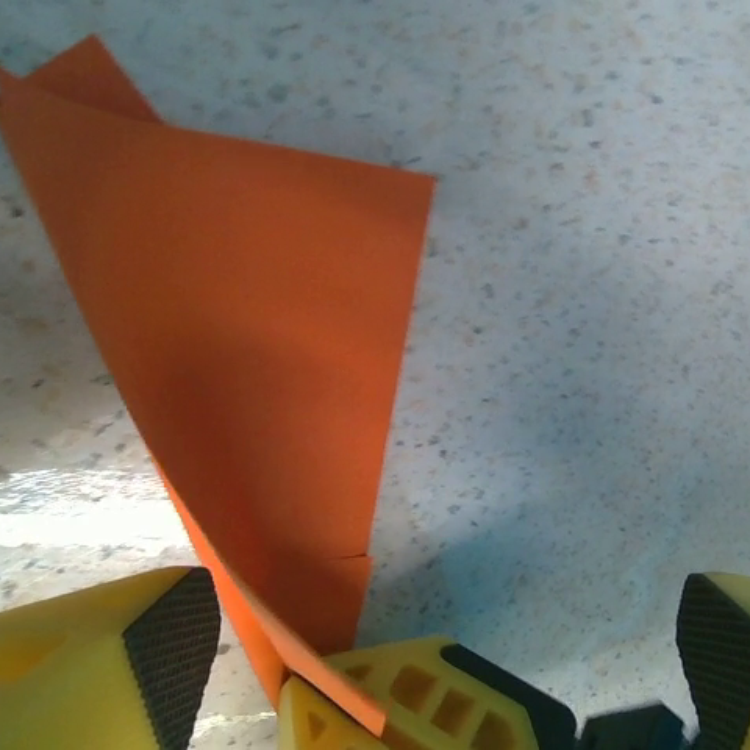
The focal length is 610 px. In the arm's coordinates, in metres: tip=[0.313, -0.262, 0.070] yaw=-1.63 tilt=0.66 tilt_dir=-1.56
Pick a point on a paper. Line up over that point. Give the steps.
Paper: at (236, 344)
Spot straight below the gripper: (291, 445)
Offset right in the picture ≈ -0.009 m
Offset up in the picture ≈ 0.027 m
Picture right, in the arm's axes = (cos(yaw), sin(yaw)) = (cos(-1.63), sin(-1.63)) = (-0.059, -0.998)
Picture up, in the arm's axes = (-sin(yaw), cos(yaw)) = (0.998, -0.059)
Move = offset right * picture right + offset up * picture up = -0.009 * (-0.059, -0.998) + 0.027 * (0.998, -0.059) = (0.027, 0.007) m
New position = tip + move = (0.313, -0.262) + (0.027, 0.007) = (0.340, -0.255) m
Distance to move = sqrt(0.027^2 + 0.007^2) = 0.028 m
Lined up before the move (within 0.02 m)? 0.028 >= 0.02, so no
